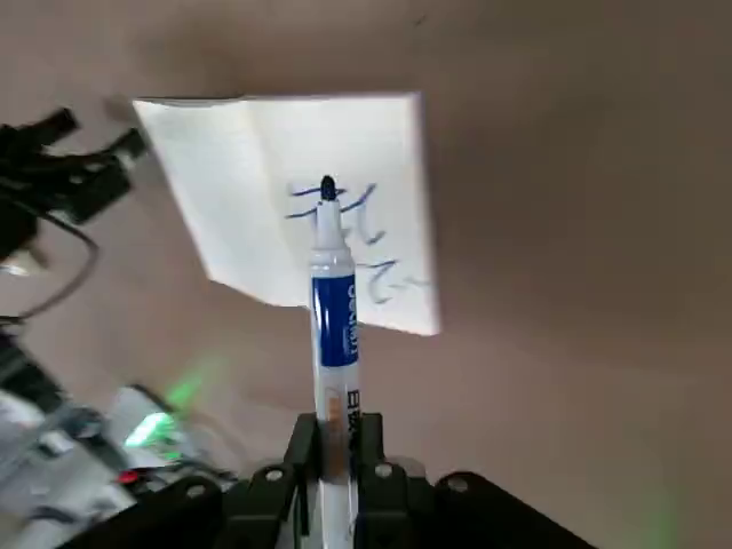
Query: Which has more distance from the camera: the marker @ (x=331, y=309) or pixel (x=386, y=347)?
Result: That would be pixel (x=386, y=347).
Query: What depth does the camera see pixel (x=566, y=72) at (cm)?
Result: The depth is 24 cm.
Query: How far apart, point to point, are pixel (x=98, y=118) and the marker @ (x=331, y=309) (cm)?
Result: The distance is about 47 cm.
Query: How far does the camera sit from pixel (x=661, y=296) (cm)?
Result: 28 cm.
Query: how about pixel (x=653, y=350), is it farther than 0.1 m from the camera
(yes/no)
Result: Yes.
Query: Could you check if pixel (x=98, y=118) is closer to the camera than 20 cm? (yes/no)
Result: No.
